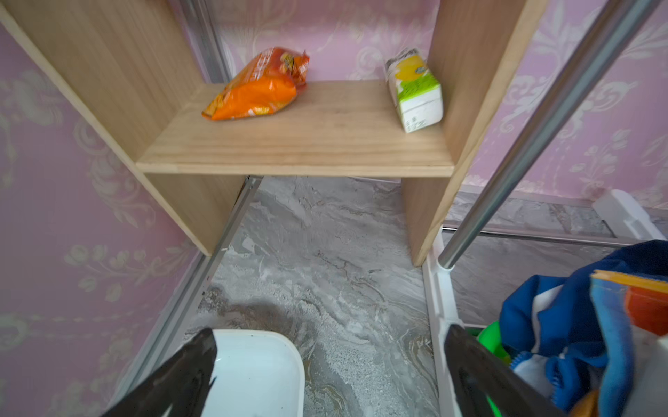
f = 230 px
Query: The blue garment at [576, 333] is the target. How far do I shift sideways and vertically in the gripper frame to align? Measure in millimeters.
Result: right: 230, down: 113
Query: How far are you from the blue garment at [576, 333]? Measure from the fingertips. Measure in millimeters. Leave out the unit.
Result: 270
